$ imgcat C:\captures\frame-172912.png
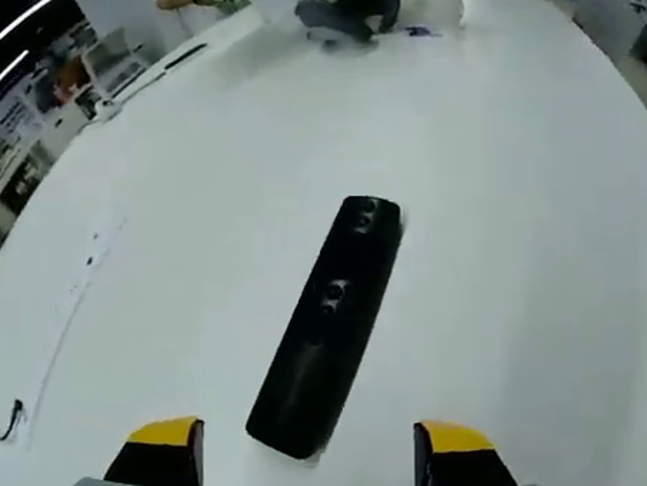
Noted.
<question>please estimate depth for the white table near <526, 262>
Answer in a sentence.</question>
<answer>The distance from the camera to the white table near <526, 262> is 15.5 cm.</answer>
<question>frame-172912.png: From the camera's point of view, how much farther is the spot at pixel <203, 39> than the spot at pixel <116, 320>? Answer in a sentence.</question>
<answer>Measured from the camera, the spot at pixel <203, 39> sits behind the spot at pixel <116, 320> by 46.3 cm.</answer>
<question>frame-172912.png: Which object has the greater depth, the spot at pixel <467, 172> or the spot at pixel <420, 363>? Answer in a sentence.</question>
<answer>Comparing how far the spot at pixel <467, 172> and the spot at pixel <420, 363> are from the camera, the farther is the spot at pixel <467, 172>.</answer>
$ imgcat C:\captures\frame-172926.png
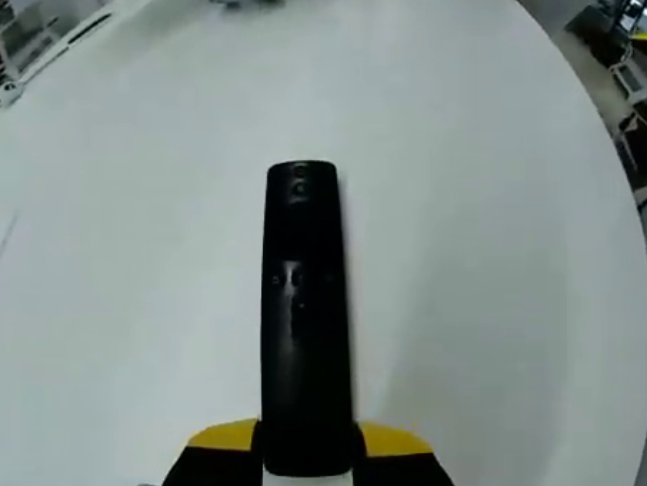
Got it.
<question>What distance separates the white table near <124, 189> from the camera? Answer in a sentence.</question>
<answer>The white table near <124, 189> sits 17.7 cm from the camera.</answer>
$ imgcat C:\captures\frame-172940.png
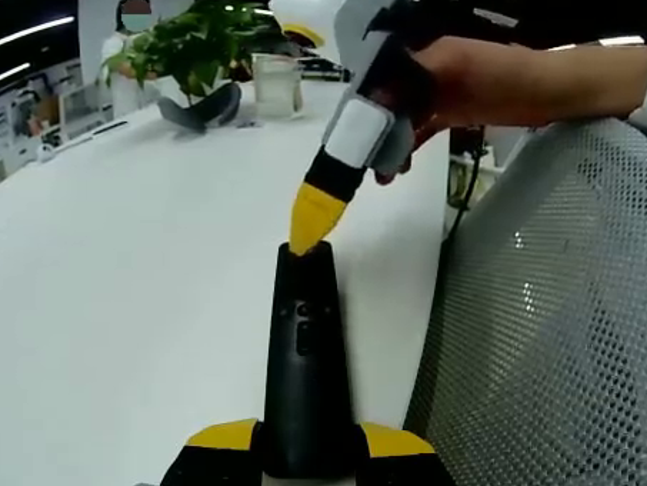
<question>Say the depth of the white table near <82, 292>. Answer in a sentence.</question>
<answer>The distance between the camera and the white table near <82, 292> comes out to 18.2 cm.</answer>
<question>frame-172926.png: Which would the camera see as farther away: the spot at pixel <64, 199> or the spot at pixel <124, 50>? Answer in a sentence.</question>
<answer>Ranking the spot at pixel <64, 199> and the spot at pixel <124, 50> by depth, the farther comes out as the spot at pixel <124, 50>.</answer>
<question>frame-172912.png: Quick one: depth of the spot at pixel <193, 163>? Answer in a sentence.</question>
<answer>The range from the camera to the spot at pixel <193, 163> is 28.6 cm.</answer>
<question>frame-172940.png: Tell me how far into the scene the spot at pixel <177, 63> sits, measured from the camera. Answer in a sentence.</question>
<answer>Seen from the camera, the spot at pixel <177, 63> lies at a depth of 49.8 cm.</answer>
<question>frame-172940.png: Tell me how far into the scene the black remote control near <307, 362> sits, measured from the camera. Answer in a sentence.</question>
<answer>The depth of the black remote control near <307, 362> is 13.0 cm.</answer>
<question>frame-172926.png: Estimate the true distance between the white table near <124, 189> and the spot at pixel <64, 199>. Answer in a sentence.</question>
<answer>distance from the white table near <124, 189> to the spot at pixel <64, 199> is roughly 7.0 cm</answer>
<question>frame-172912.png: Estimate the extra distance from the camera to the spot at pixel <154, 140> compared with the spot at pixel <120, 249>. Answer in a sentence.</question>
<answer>Relative to the camera, the spot at pixel <154, 140> is deeper than the spot at pixel <120, 249> by 10.3 cm.</answer>
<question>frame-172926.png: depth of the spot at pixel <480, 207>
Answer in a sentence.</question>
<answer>The z-distance from the camera to the spot at pixel <480, 207> is 17.0 cm.</answer>
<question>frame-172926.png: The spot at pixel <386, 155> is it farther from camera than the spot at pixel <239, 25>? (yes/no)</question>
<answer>no</answer>
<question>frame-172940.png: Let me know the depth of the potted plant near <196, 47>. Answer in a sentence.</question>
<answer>The depth of the potted plant near <196, 47> is 48.0 cm.</answer>
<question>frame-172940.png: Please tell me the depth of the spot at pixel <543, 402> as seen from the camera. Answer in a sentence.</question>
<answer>The spot at pixel <543, 402> sits 8.4 cm from the camera.</answer>
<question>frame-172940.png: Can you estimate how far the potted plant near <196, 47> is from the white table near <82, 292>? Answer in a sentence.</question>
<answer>The direct distance between the white table near <82, 292> and the potted plant near <196, 47> works out to 53.2 cm.</answer>
